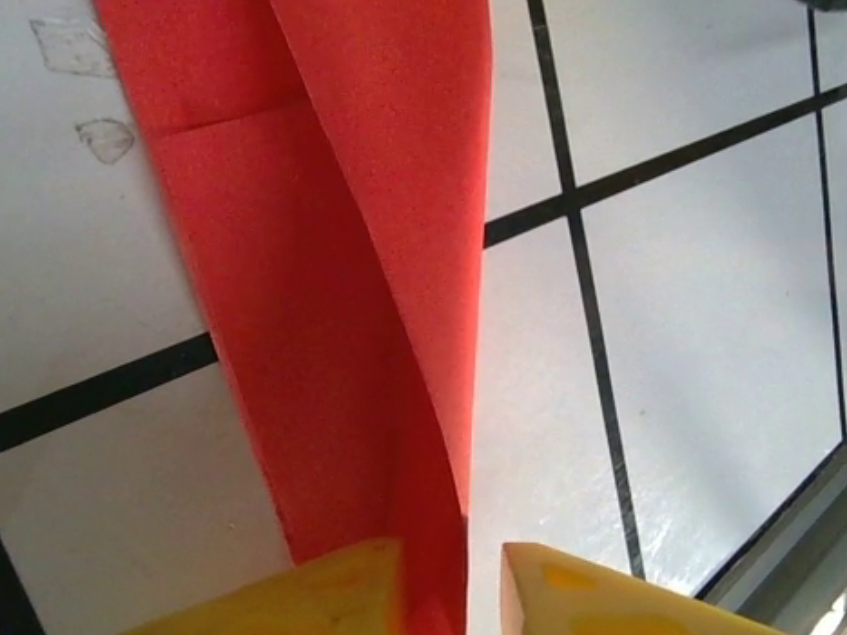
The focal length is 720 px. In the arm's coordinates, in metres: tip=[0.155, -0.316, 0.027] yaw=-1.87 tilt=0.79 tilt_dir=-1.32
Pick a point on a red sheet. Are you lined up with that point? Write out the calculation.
Red sheet: pixel (294, 22)
Spot straight below the gripper: (443, 574)
Gap right in the picture ≈ -0.016 m
Gap up in the picture ≈ 0.069 m
Picture right, in the arm's axes = (cos(yaw), sin(yaw)) = (cos(-1.87), sin(-1.87)) = (-0.295, -0.956)
Picture up, in the arm's axes = (-sin(yaw), cos(yaw)) = (0.956, -0.295)
Move = gap right * picture right + gap up * picture up = -0.016 * (-0.295, -0.956) + 0.069 * (0.956, -0.295) = (0.071, -0.005) m
Target = tip + move = (0.155, -0.316) + (0.071, -0.005) = (0.226, -0.321) m
Length of the move = sqrt(0.071^2 + (-0.005)^2) = 0.071 m
Lined up (within 0.02 m)? 0.071 >= 0.02, so no
